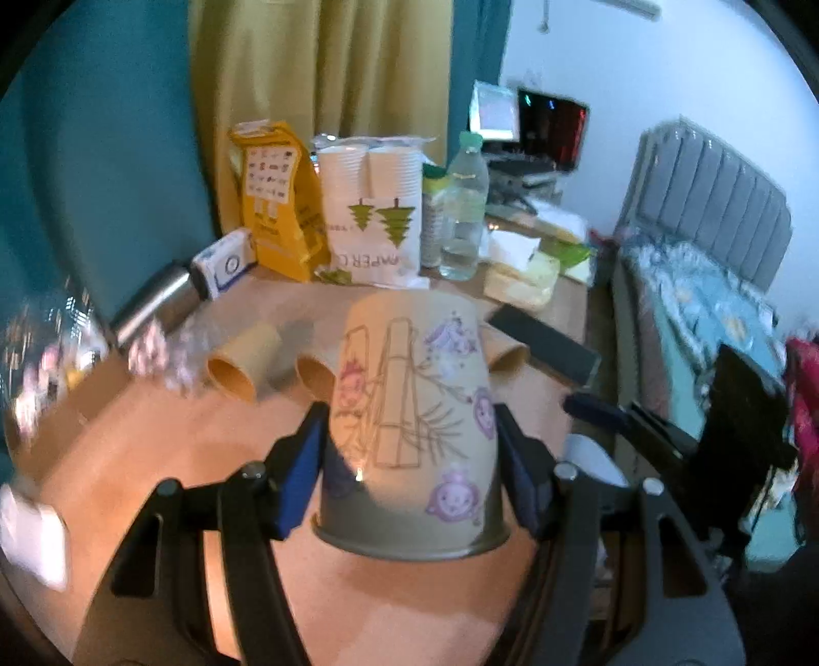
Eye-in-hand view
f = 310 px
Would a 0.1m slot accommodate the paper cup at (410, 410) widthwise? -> Yes
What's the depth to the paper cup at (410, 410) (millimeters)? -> I'd estimate 96mm.
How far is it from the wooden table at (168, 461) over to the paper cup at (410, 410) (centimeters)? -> ~32.4cm
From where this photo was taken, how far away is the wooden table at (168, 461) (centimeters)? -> Maybe 24.8cm.
